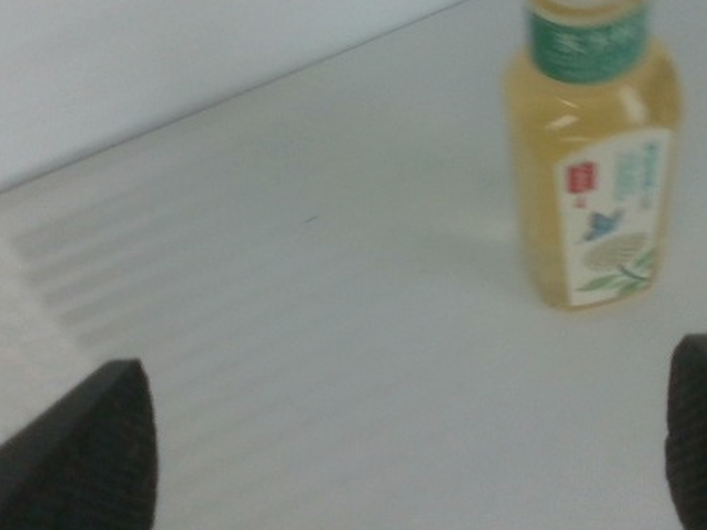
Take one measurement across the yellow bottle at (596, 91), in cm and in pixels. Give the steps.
Physical span ≈ 6.1 cm
Edges: (507, 101), (678, 83)
Span in the image = √((678 - 507)² + (101 - 83)²) = 172 px
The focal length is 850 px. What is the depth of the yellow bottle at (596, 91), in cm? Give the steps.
Depth = focal length · physical span / span in the image = 850 · 6.1 / 172 = 30.1 cm
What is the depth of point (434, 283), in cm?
43.6
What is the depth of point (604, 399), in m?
0.381
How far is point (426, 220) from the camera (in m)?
0.461
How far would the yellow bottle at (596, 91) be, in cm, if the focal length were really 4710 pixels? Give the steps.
Depth = focal length · physical span / span in the image = 4710 · 6.1 / 172 = 167.0 cm
